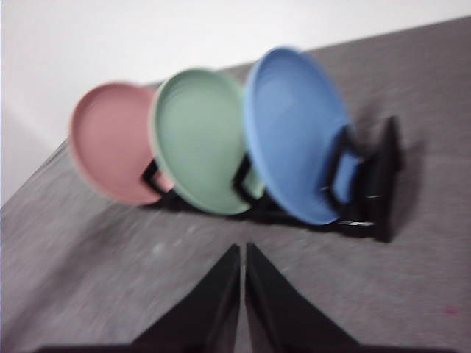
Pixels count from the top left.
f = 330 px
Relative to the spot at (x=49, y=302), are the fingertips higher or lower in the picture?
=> higher
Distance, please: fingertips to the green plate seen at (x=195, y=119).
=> 337 mm
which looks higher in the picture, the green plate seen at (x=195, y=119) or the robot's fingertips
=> the green plate seen at (x=195, y=119)
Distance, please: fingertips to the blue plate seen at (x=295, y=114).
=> 293 mm
